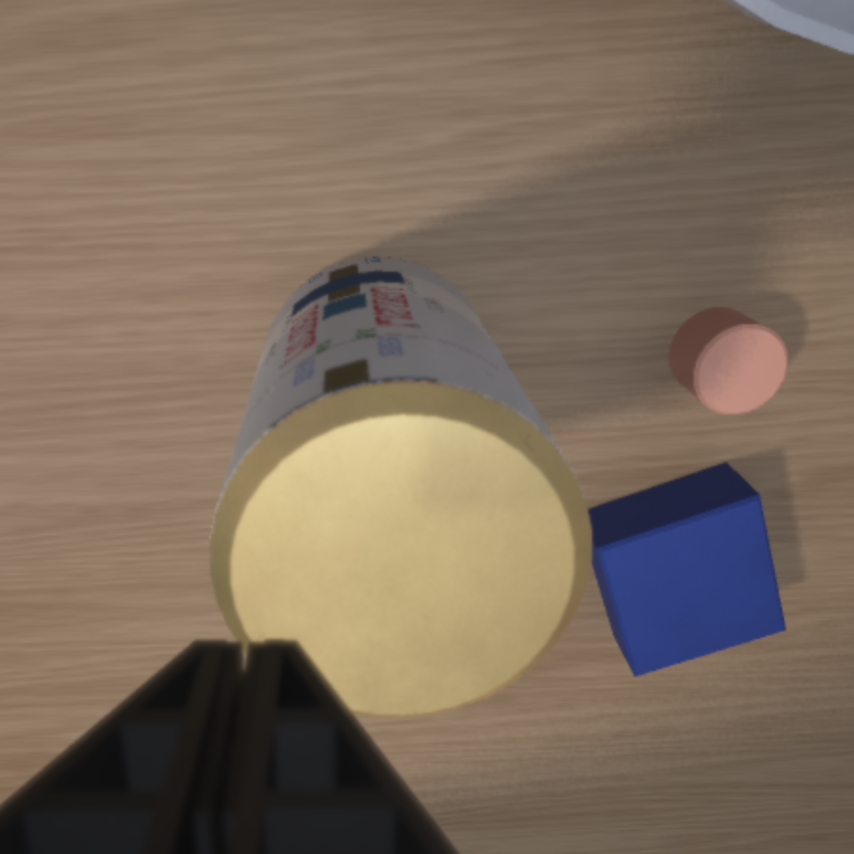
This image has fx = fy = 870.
The side offset from the fingertips to the block near 685,568 works out to 113 millimeters to the right.
Relative to the jaws, the side-to-side position of the can near 396,498 is 20 millimeters to the right.
Moving straight along its axis, the tool tip reaches the level of the block near 685,568 after 141 millimeters.
